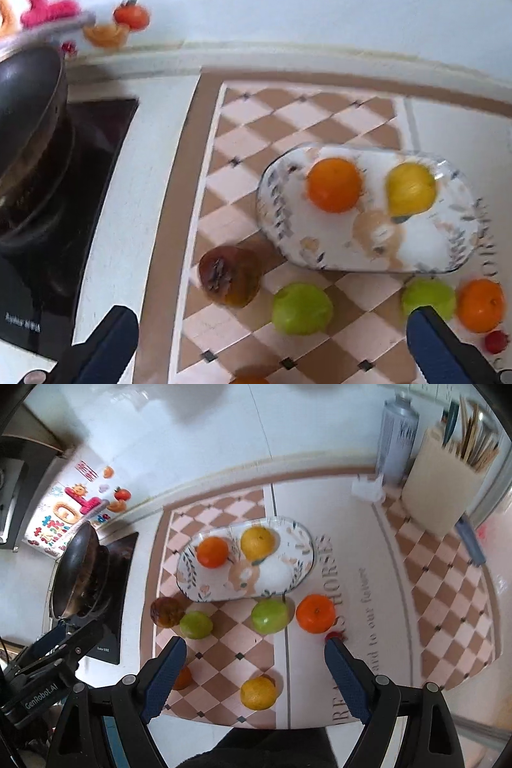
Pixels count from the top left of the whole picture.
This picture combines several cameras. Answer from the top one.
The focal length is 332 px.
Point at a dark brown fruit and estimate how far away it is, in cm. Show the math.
Position in the image: (230, 283)
Edges: (197, 276), (262, 276)
Span in pixels = 262 - 197 = 65 px
True span ≈ 6.5 cm
Depth = focal length * true span / span in pixels = 332 * 6.5 / 65 = 33.2 cm
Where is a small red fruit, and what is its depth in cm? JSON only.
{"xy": [496, 340], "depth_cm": 30.0}
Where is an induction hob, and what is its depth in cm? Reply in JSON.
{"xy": [15, 299], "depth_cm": 34.1}
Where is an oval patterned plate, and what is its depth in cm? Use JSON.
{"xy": [447, 245], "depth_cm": 36.4}
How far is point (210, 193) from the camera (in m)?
0.41
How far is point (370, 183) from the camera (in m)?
0.40
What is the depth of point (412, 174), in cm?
34.3
